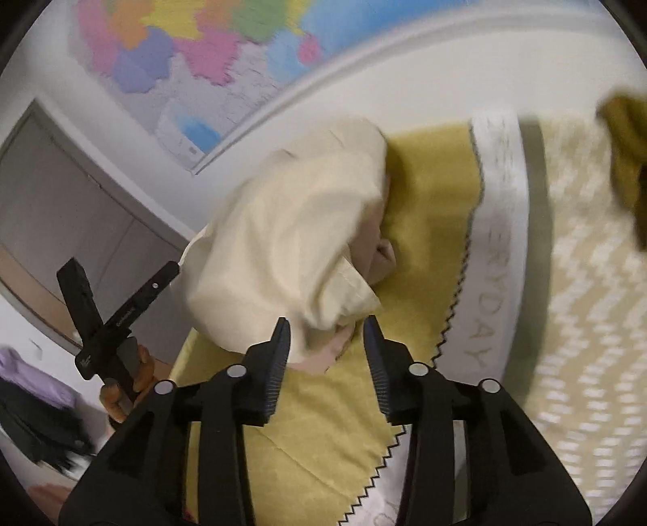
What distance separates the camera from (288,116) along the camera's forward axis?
0.260 metres

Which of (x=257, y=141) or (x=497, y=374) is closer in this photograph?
(x=497, y=374)

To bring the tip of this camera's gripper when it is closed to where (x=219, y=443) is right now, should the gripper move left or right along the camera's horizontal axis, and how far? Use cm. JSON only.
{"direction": "left", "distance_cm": 2.8}

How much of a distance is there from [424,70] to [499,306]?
7.53 inches

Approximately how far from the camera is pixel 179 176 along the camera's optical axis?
0.543 m

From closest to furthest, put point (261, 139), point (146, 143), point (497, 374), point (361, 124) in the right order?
point (497, 374), point (361, 124), point (261, 139), point (146, 143)

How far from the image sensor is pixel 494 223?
154 mm

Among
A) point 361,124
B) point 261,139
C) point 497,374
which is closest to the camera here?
point 497,374

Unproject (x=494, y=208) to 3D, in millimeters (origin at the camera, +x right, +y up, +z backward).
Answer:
(130, 45, -156)

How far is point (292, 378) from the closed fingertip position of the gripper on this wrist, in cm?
10.8

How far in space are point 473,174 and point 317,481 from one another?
280 millimetres

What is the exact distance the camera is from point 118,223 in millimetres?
900

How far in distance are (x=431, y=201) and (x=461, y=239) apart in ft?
0.181

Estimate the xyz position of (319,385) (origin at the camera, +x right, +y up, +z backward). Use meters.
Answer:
(-0.004, -0.100, -0.193)

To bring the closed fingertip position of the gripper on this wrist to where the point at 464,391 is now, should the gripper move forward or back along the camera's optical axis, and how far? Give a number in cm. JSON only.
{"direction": "back", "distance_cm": 6.2}

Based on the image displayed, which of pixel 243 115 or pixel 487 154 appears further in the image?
pixel 243 115

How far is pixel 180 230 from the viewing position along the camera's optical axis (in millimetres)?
1005

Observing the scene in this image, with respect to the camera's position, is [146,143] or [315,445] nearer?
[315,445]

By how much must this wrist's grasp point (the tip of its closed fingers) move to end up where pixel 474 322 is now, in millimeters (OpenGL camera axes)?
(97, 0, -11)

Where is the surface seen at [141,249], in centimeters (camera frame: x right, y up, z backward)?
(-92.3, 8.8, -101.2)

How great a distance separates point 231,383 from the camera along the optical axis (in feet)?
0.230

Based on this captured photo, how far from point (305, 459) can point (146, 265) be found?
127.9 cm

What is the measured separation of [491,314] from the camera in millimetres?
133

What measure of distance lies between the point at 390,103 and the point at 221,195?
1.551ft

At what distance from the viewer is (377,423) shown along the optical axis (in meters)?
0.150

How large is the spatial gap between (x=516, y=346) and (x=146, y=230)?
136.1 cm

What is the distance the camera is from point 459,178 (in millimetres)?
189
